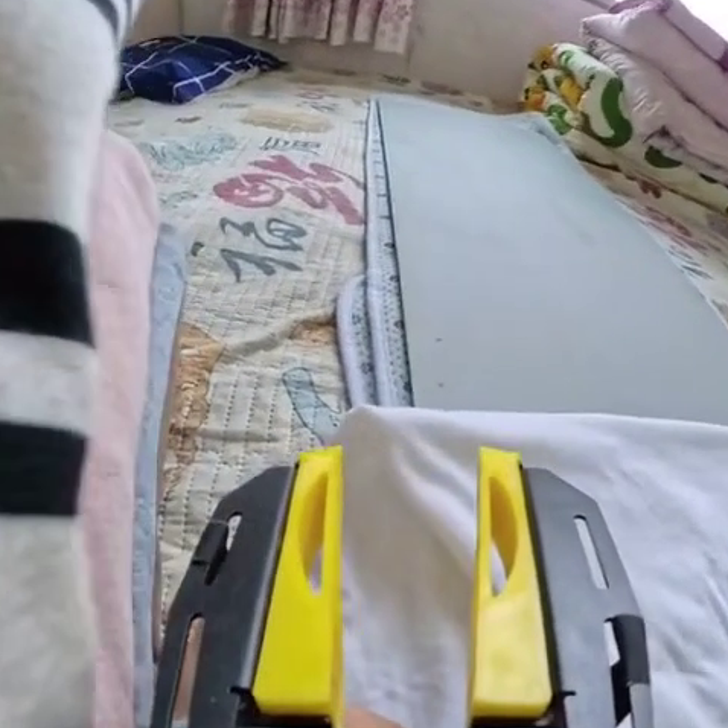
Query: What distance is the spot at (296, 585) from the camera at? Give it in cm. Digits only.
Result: 7.4
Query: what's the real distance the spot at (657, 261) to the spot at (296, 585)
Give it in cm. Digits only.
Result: 59.0
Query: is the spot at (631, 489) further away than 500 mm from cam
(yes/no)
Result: no
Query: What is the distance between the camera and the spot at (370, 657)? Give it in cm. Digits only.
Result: 14.4
